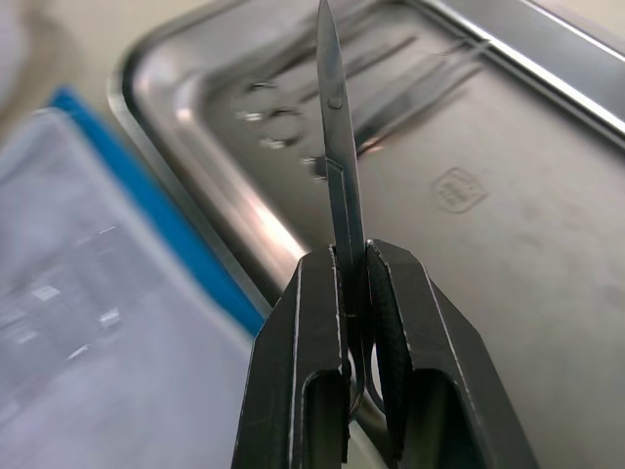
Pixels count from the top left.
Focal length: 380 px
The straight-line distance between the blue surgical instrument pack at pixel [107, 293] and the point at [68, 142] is 70 millimeters.
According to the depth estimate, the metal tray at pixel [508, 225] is 172 millimeters from the camera.
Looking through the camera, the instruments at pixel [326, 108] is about 103 millimeters away.
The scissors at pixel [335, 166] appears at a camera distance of 98 millimeters.
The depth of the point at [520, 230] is 172 millimeters.
